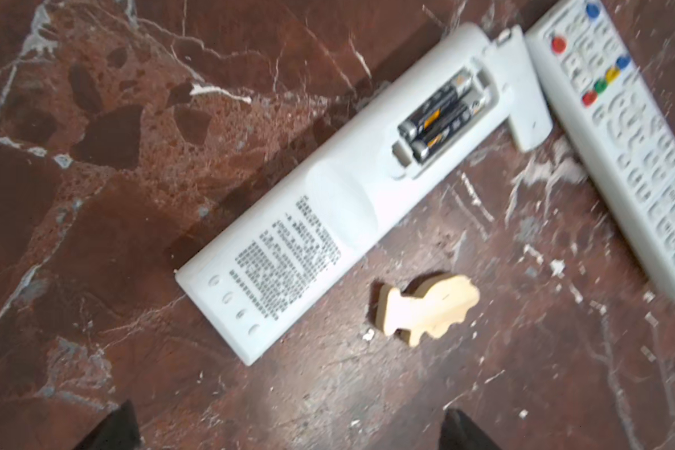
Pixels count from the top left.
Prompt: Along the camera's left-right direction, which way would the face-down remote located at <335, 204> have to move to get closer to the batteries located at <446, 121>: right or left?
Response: Right.

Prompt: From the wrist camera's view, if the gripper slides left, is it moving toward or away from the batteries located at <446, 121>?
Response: Away from.

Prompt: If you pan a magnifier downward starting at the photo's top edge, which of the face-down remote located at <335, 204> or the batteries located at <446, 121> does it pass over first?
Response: The batteries.

